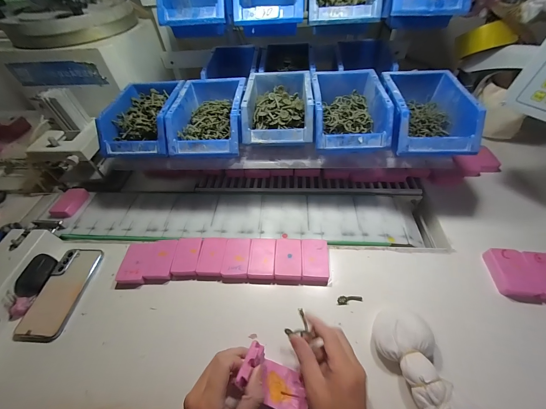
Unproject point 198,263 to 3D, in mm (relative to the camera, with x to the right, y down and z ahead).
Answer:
(-127, 101, 400)

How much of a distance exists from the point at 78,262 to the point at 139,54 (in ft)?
1.534

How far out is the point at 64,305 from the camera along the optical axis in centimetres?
37.3

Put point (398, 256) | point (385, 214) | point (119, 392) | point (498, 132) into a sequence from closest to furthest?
point (119, 392) < point (398, 256) < point (385, 214) < point (498, 132)

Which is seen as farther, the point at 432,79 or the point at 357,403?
the point at 432,79

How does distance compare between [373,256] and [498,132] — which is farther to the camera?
[498,132]

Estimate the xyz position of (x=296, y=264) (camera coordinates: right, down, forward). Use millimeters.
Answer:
(39, 100, 388)

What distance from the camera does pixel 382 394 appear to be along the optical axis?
29.4 centimetres

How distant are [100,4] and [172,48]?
154 mm

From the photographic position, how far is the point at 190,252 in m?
0.415

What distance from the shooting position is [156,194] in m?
0.518

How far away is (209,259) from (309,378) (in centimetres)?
22.8

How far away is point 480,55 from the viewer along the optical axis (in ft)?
1.613

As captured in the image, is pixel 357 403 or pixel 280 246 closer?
pixel 357 403

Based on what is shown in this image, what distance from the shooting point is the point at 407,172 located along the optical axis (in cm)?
51.0

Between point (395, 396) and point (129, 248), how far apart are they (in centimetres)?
46.3

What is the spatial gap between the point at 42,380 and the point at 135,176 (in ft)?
1.321

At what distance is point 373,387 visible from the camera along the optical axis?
0.299 metres

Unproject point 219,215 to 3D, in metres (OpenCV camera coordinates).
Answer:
(-0.108, 0.022, 0.473)

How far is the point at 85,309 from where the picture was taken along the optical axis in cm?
37.9

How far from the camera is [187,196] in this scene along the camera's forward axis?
513 mm

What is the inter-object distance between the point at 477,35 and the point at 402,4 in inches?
8.65

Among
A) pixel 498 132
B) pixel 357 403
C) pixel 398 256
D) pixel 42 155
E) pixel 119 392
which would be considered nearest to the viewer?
pixel 357 403
